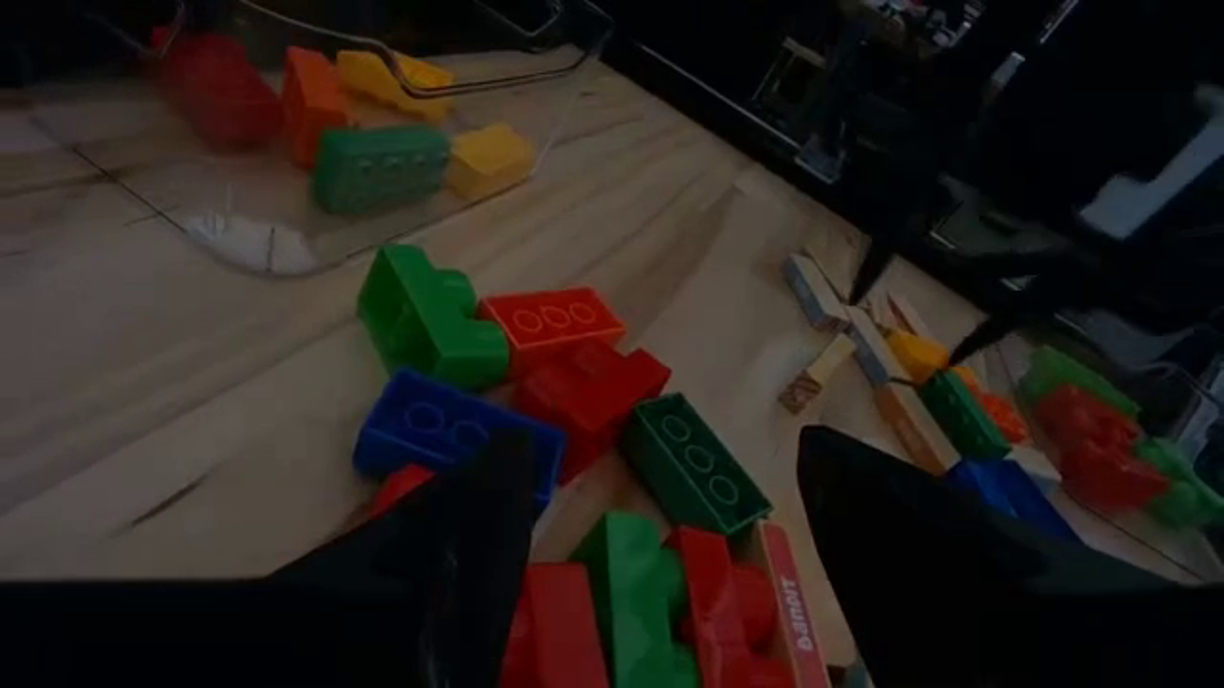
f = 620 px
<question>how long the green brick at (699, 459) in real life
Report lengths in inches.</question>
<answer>around 2.6 inches</answer>
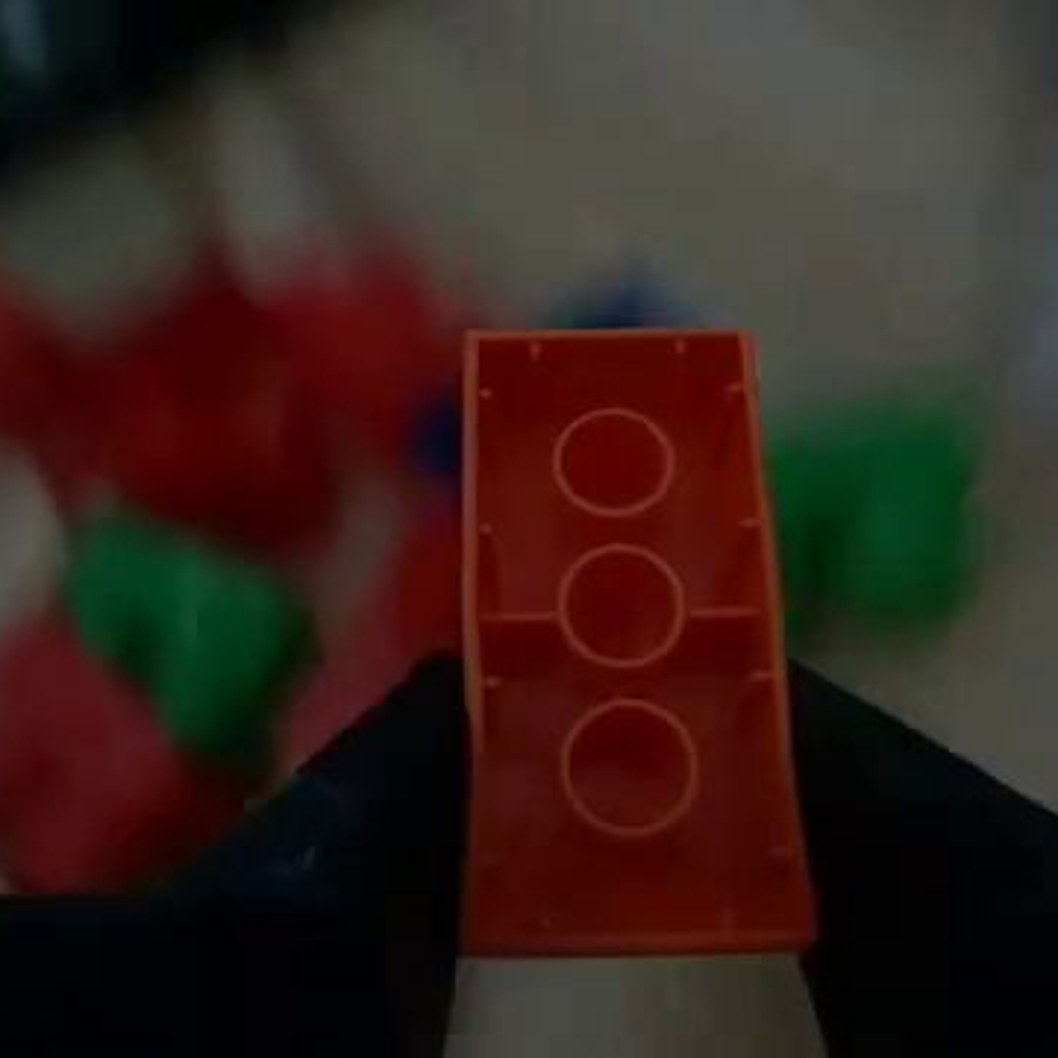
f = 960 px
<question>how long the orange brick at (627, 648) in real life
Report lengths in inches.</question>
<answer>around 2.4 inches</answer>
